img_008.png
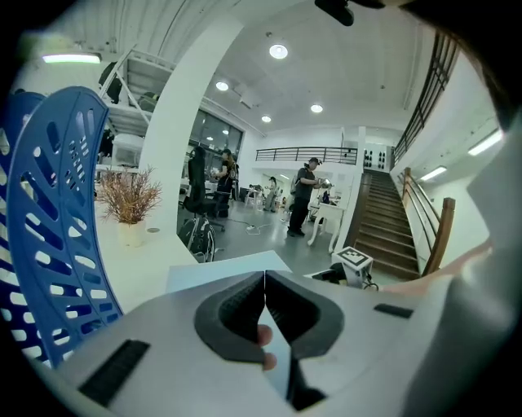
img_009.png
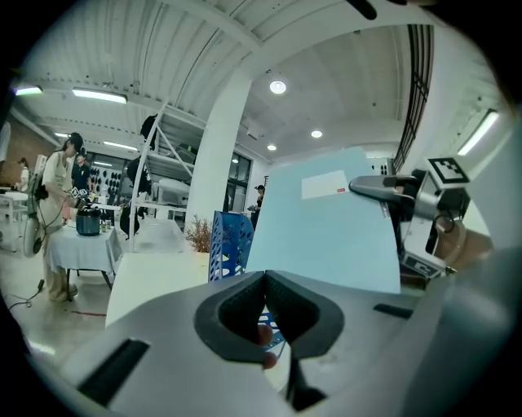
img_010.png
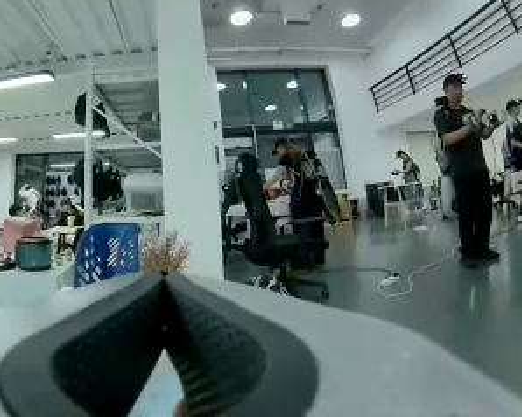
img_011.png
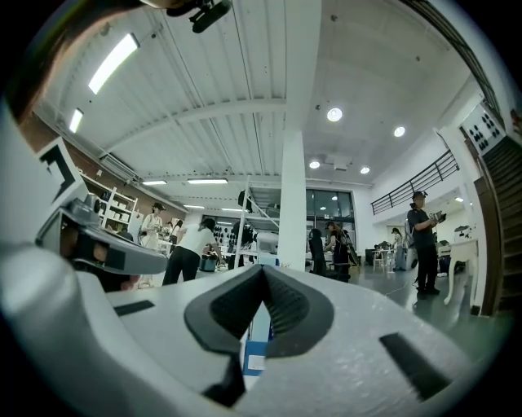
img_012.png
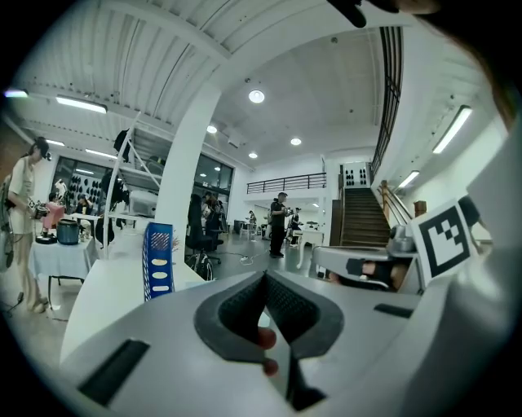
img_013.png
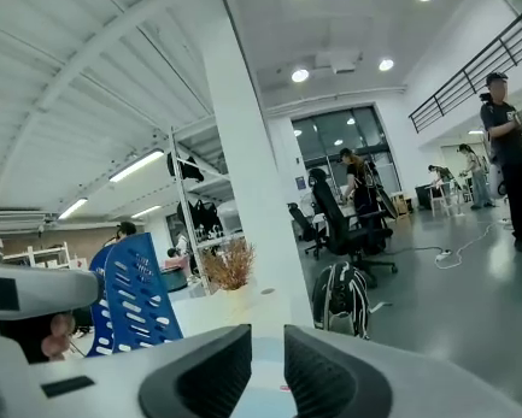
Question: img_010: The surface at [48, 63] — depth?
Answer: 215 centimetres

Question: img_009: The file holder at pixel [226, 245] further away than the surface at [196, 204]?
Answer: No

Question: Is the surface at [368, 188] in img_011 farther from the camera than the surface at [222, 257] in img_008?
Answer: Yes

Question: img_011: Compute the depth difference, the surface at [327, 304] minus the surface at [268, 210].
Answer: -158 centimetres

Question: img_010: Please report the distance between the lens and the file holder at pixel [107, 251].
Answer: 49 centimetres

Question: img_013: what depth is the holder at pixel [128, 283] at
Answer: 25 centimetres

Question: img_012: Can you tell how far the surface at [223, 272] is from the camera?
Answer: 170 centimetres

